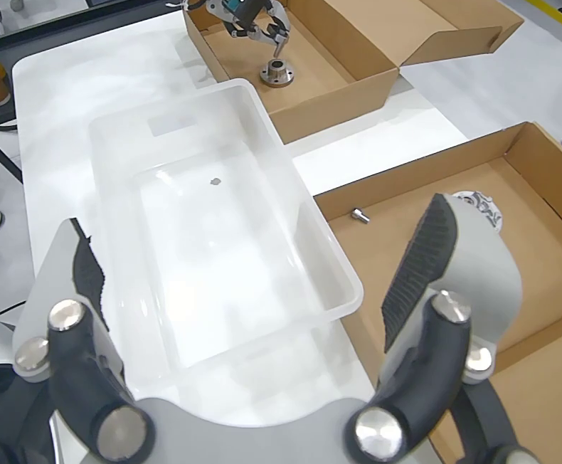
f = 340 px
I want to know how far the point at 308,20 is from the camera. In meters, please. Answer: 0.571 m.
Compare the depth of the point at 232,62 and the point at 70,321; which is closer to the camera? Answer: The point at 70,321.
Estimate the distance that separates the point at 308,20 and the point at 94,401. In meters, please. Answer: 0.653 m.
Which of the point at 469,282 or the point at 536,366 is the shorter distance from the camera? Answer: The point at 469,282.
